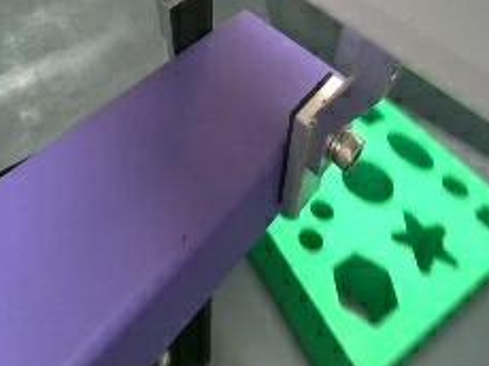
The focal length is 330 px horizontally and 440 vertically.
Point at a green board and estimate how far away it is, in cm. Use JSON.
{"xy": [385, 250], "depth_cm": 28.7}
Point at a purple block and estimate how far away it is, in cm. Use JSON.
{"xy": [88, 260], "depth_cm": 9.7}
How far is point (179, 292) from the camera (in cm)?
10.6
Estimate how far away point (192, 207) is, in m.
0.109
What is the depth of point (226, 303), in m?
0.309
